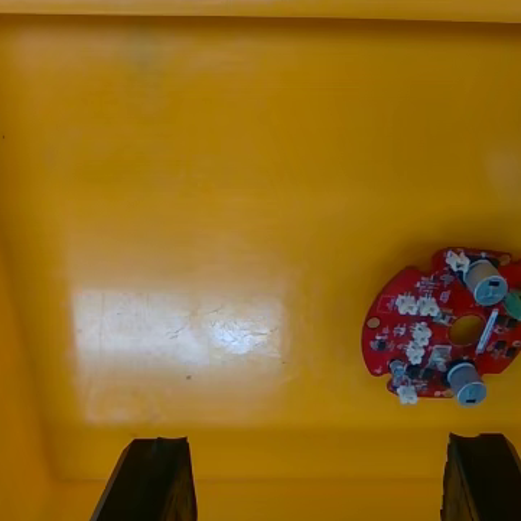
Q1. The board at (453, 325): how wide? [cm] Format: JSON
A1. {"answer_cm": 9}

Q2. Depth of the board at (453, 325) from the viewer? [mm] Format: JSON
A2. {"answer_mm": 279}

